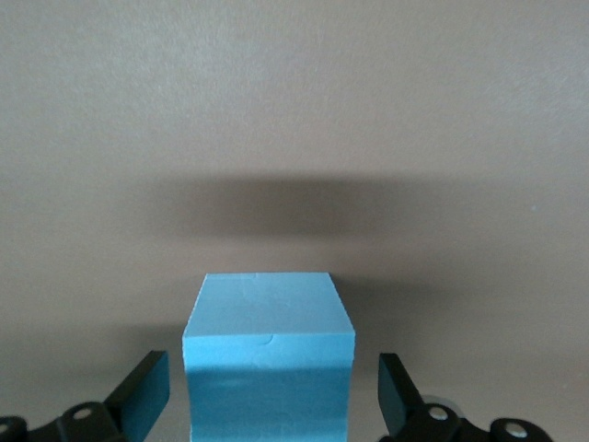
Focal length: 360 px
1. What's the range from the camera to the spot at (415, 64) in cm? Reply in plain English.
The z-distance from the camera to the spot at (415, 64) is 16.2 centimetres.
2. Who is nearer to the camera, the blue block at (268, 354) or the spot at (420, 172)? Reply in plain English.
Measured from the camera, the closer of the blue block at (268, 354) and the spot at (420, 172) is the blue block at (268, 354).
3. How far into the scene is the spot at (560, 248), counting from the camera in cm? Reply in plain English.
The distance between the camera and the spot at (560, 248) comes out to 19.6 centimetres.
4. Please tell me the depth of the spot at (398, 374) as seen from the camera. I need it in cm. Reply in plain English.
The distance from the camera to the spot at (398, 374) is 12.7 centimetres.
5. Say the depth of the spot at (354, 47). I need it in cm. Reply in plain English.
From the viewpoint of this photo, the spot at (354, 47) is 15.8 centimetres away.
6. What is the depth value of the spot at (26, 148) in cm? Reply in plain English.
The spot at (26, 148) has a depth from the camera of 15.6 centimetres.
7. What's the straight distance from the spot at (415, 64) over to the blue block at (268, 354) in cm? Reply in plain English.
The distance separating the spot at (415, 64) and the blue block at (268, 354) is roughly 14.0 centimetres.
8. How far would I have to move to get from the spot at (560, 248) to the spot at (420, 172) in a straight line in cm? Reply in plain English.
A straight line from the spot at (560, 248) to the spot at (420, 172) would be 9.6 centimetres long.
